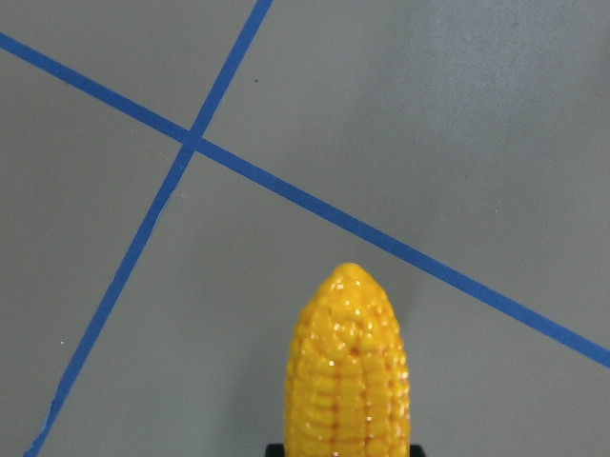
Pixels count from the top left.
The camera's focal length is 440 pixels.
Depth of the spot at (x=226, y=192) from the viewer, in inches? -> Approximately 12.1 in.
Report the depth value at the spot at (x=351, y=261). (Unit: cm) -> That's 30.0 cm.
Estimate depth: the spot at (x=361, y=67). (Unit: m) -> Its depth is about 0.297 m.
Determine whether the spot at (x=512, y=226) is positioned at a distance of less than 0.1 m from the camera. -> No.
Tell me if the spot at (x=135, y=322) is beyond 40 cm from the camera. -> No.
